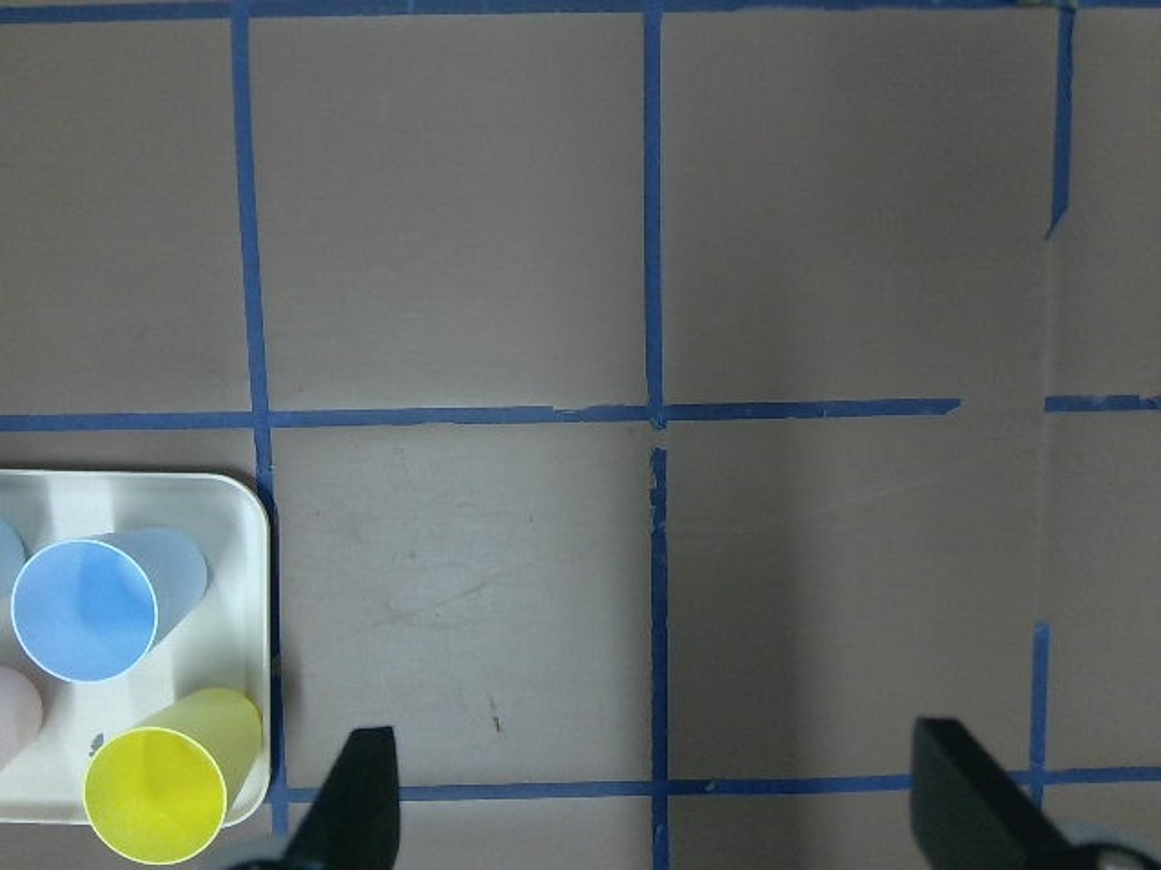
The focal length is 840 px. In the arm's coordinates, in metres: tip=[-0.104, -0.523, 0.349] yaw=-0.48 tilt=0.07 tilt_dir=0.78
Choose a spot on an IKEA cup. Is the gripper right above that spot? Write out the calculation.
IKEA cup: pixel (98, 599)
Where the gripper would land: (599, 502)
Offset right in the picture ~ -0.287 m
Offset up in the picture ~ -0.044 m
Picture right, in the arm's axes = (cos(yaw), sin(yaw)) = (cos(-0.48), sin(-0.48)) = (0.887, -0.462)
Picture up, in the arm's axes = (-sin(yaw), cos(yaw)) = (0.462, 0.887)
Move = offset right * picture right + offset up * picture up = -0.287 * (0.887, -0.462) + (-0.044) * (0.462, 0.887) = (-0.275, 0.094) m
Goal = tip + move = (-0.104, -0.523) + (-0.275, 0.094) = (-0.379, -0.429) m
Length of the move = sqrt((-0.275)**2 + 0.094**2) = 0.291 m
Lined up (within 0.02 m)? 0.291 >= 0.02, so no
